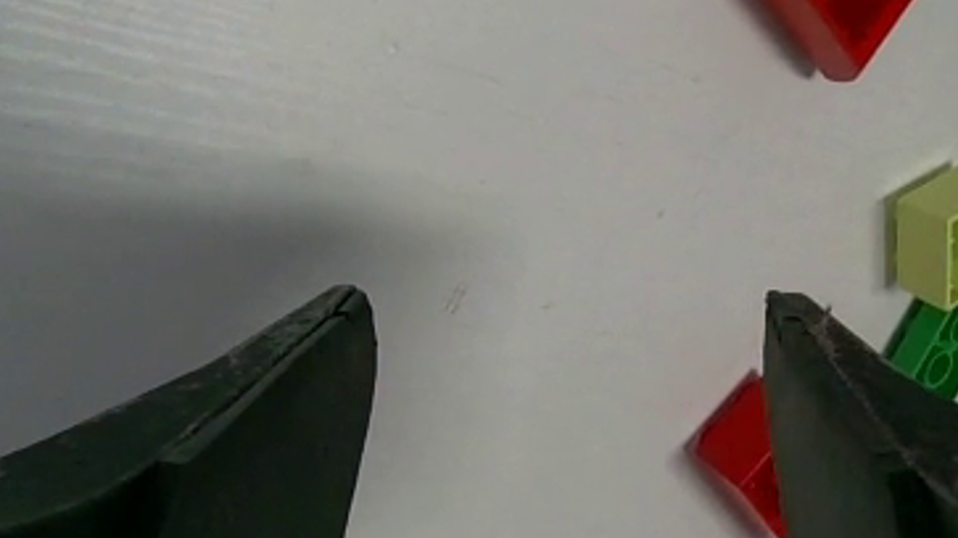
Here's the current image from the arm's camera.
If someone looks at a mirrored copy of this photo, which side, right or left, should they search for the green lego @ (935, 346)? left
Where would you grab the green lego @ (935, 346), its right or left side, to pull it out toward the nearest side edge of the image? right
